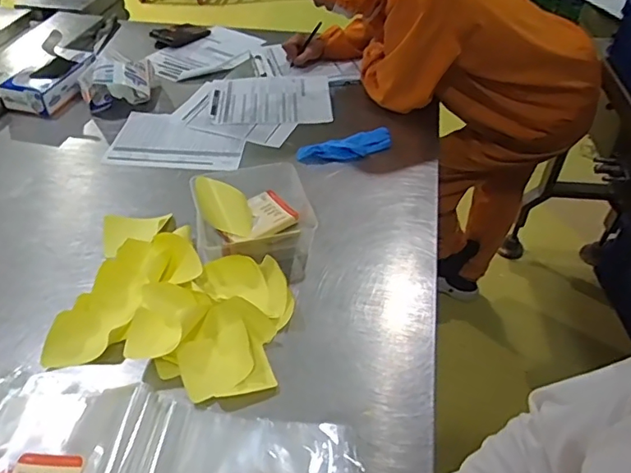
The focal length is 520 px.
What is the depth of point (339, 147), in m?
1.075
